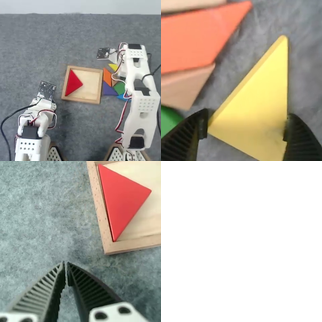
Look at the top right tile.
The camera's distance to the tan triangle at (170, 87) comes out to 9.9 centimeters.
The camera's distance to point (315, 108) comes out to 12.0 centimeters.
The camera's distance to point (240, 160) comes out to 13.5 centimeters.
The camera's distance to the orange parallelogram at (185, 42) comes out to 9.1 centimeters.
